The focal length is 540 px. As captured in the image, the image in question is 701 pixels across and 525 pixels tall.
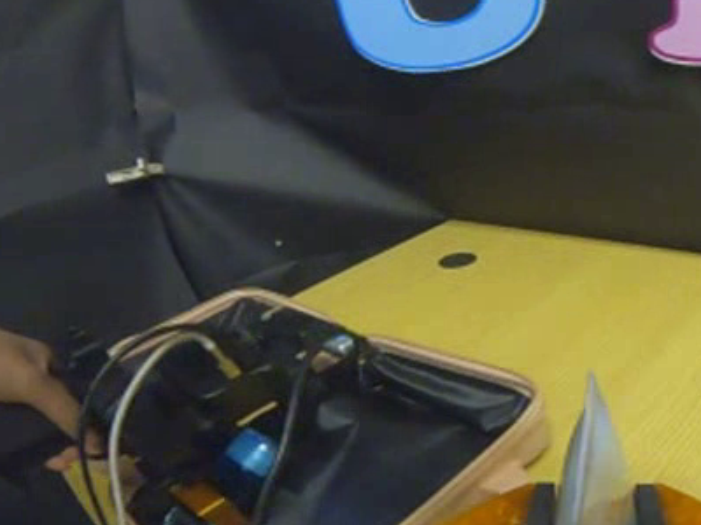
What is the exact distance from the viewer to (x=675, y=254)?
1.882 ft

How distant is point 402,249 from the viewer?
2.797 ft

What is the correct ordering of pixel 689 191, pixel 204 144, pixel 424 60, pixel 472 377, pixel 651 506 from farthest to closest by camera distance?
pixel 204 144 > pixel 424 60 > pixel 689 191 > pixel 472 377 > pixel 651 506

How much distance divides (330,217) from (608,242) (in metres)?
0.437

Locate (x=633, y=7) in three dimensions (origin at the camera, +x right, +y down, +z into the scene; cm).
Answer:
(25.0, -31.1, 42.9)

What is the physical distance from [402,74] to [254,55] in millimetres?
276

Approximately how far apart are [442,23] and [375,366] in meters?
0.463

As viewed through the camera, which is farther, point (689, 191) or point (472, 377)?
point (689, 191)

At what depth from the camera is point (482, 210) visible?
0.769 metres

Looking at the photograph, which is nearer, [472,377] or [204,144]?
[472,377]

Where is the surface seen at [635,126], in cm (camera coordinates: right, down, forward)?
(30.0, -18.0, 51.1)

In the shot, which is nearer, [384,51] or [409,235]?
[384,51]

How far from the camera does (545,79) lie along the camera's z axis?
0.556 meters

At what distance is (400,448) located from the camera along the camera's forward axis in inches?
16.31

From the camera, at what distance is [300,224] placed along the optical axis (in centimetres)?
87.9

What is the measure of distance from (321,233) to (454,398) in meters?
0.521

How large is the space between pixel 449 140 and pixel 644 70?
29.8 cm

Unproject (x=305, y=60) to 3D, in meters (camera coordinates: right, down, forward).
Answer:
(-0.105, -0.355, 0.780)

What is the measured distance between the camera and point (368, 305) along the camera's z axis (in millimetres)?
708

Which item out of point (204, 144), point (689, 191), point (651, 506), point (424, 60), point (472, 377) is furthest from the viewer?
point (204, 144)

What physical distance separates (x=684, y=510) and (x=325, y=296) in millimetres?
694

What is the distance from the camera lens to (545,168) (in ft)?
2.086

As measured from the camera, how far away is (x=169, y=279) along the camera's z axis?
95.7 cm
